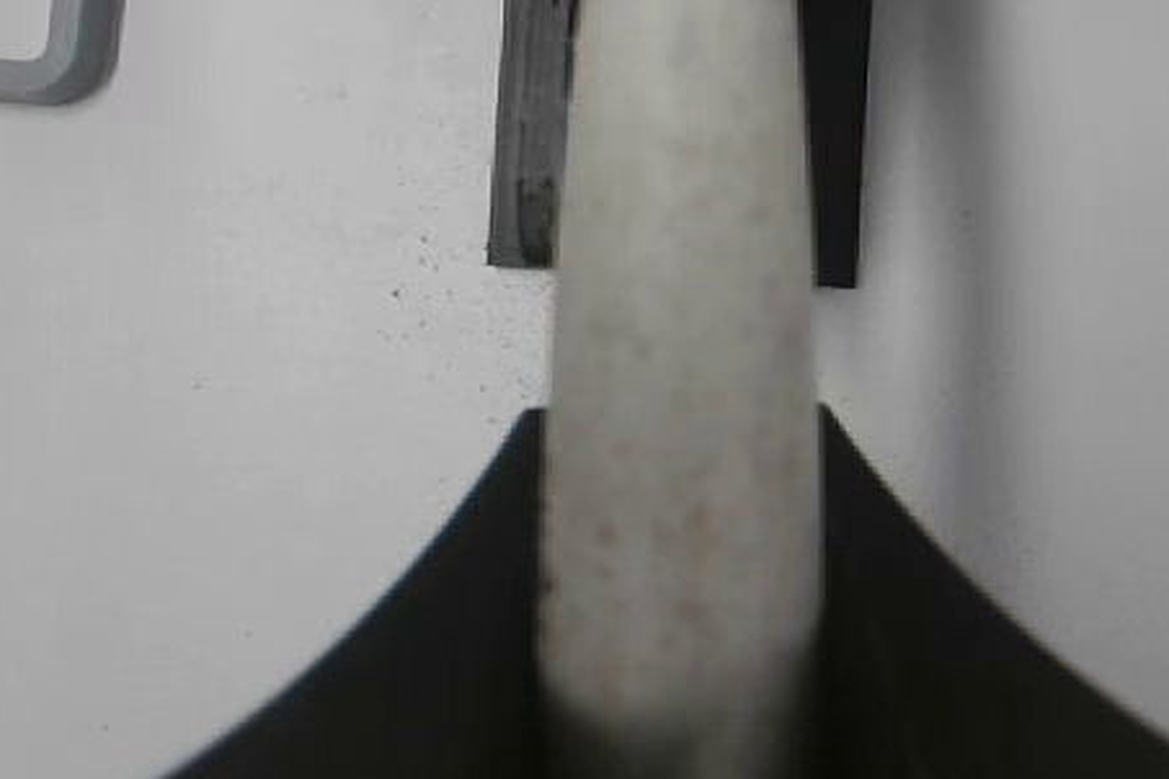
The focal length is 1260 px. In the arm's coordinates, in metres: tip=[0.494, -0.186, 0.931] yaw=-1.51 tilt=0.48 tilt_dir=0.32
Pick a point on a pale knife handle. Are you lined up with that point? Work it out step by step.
Pale knife handle: pixel (672, 442)
Going straight down, the gripper lands at: (679, 506)
Offset right in the image ≈ 0.004 m
Offset up in the image ≈ 0.012 m
Image right, in the arm's axes = (cos(yaw), sin(yaw)) = (cos(-1.51), sin(-1.51)) = (0.061, -0.998)
Image up, in the arm's axes = (-sin(yaw), cos(yaw)) = (0.998, 0.061)
Move = offset right · image right + offset up · image up = 0.004 · (0.061, -0.998) + 0.012 · (0.998, 0.061) = (0.012, -0.003) m
Goal = tip + move = (0.494, -0.186) + (0.012, -0.003) = (0.506, -0.189) m
Distance to move = √(0.012² + (-0.003)²) = 0.012 m
Lined up (within 0.02 m)? 0.012 < 0.02, so yes
